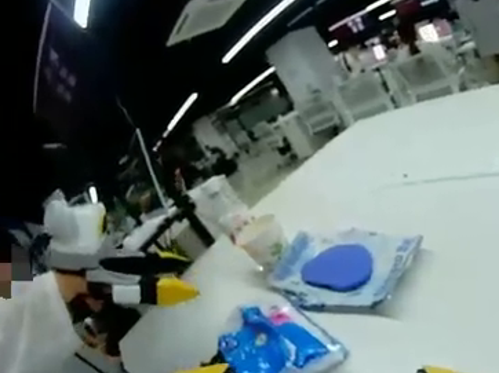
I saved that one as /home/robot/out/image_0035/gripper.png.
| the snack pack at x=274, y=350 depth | 0.25 meters. |
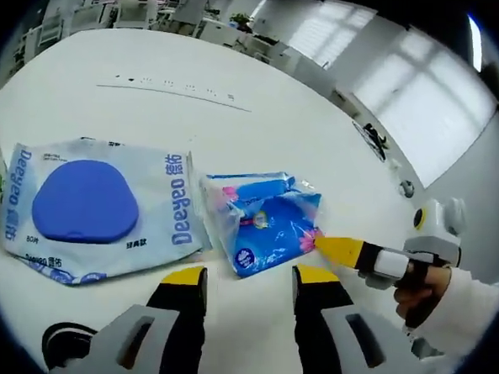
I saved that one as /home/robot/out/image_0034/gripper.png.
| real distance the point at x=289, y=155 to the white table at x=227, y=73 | 0.30 meters. |
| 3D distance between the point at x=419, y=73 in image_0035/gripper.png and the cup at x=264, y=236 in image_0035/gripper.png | 2.61 meters. |
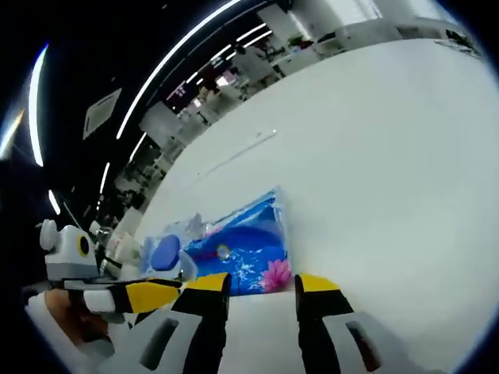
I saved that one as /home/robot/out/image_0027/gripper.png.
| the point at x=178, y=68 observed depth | 3.78 meters. |
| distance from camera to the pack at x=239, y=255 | 0.16 meters. |
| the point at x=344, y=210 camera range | 0.13 meters. |
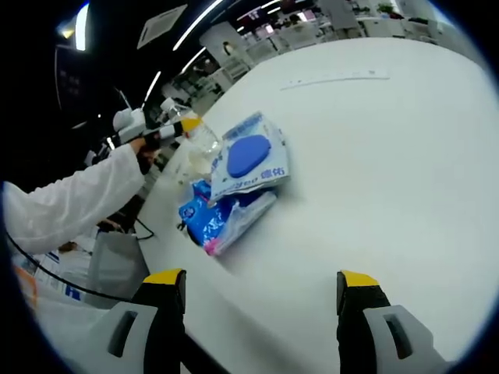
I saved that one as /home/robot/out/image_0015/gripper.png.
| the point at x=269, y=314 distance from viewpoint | 0.13 meters. |
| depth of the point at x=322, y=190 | 0.18 meters. |
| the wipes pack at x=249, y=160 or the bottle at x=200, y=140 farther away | The bottle. |
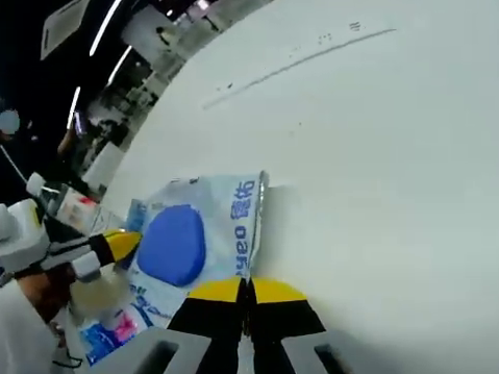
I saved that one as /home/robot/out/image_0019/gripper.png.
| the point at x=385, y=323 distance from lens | 0.07 meters. |
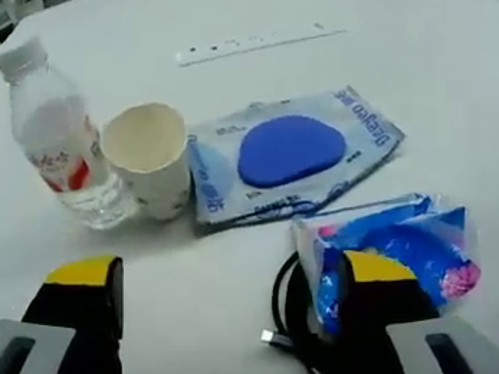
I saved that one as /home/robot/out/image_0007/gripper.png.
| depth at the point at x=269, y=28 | 0.48 meters. |
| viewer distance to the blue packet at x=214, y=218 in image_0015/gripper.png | 0.21 meters. |
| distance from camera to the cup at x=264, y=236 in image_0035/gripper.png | 0.42 meters. |
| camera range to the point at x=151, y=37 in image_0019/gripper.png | 3.73 meters. |
